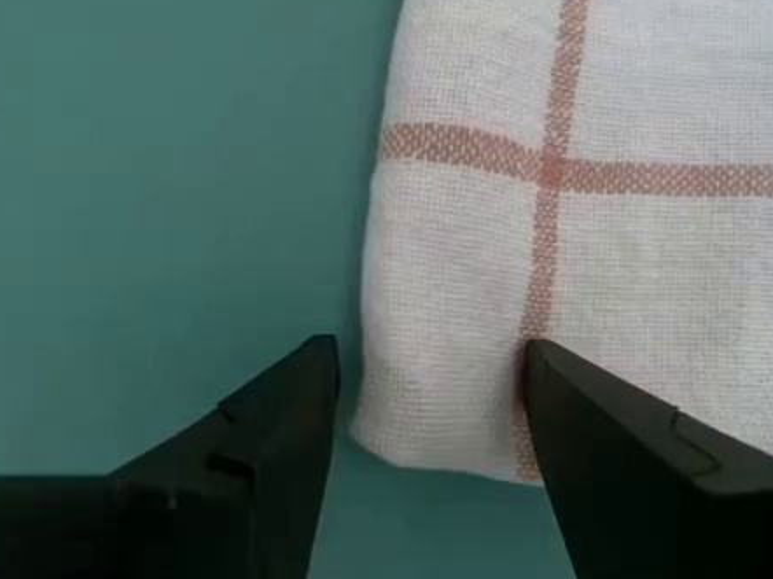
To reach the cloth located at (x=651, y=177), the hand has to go right.
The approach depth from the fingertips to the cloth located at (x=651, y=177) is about 0.015m.
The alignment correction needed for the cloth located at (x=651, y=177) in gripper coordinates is 0.044m right and 0.033m up.
